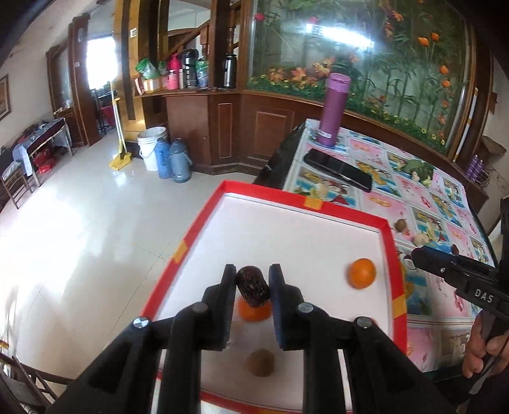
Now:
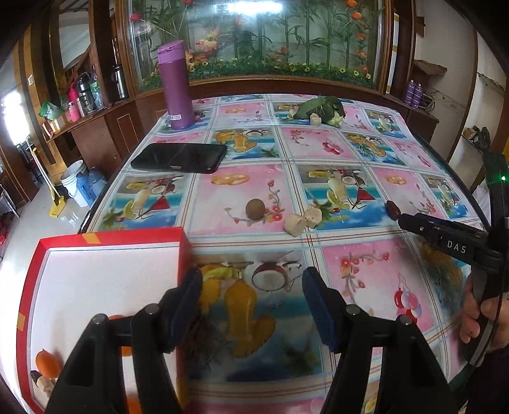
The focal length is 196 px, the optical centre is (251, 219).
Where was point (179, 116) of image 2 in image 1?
[329, 135]
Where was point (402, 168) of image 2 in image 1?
[460, 228]
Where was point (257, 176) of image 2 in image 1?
[393, 205]
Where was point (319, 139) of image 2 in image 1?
[418, 193]
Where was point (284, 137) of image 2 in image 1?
[399, 184]
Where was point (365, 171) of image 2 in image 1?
[442, 223]
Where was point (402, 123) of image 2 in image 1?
[464, 195]
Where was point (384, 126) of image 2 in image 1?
[452, 195]
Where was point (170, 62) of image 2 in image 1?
[339, 92]
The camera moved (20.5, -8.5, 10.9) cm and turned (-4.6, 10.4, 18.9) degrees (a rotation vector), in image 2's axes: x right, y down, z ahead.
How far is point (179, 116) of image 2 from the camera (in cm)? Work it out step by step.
Same point in image 1: (329, 135)
Lens distortion: too large to triangulate
Estimated depth: about 38.6 cm
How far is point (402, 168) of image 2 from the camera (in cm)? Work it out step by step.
Same point in image 1: (460, 228)
Lens distortion: too large to triangulate
Estimated depth: about 30.3 cm
